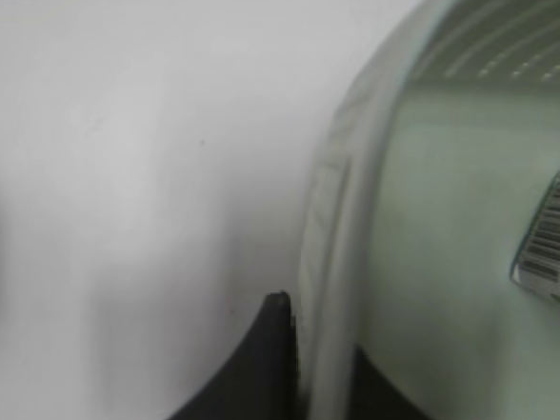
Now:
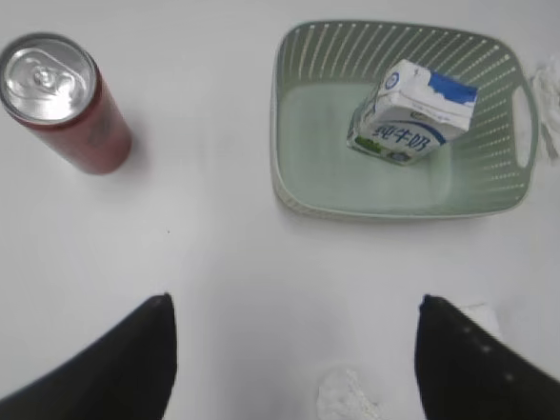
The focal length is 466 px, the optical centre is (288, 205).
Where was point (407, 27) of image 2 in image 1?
out of view
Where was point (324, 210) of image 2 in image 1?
out of view
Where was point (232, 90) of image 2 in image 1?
[159, 91]
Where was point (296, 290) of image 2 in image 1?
out of view
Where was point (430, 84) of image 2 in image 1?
out of view
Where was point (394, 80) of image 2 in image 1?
out of view
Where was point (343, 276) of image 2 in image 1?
out of view
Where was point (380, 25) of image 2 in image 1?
out of view
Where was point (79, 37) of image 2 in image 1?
out of view
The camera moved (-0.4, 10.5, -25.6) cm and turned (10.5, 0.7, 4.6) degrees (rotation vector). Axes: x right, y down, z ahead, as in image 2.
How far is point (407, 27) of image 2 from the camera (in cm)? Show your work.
In image 1: out of view, so can't triangulate
Depth by eye ≈ 37.9 cm
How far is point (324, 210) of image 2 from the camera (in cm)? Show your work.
In image 1: out of view, so can't triangulate
Depth by eye ≈ 38.4 cm
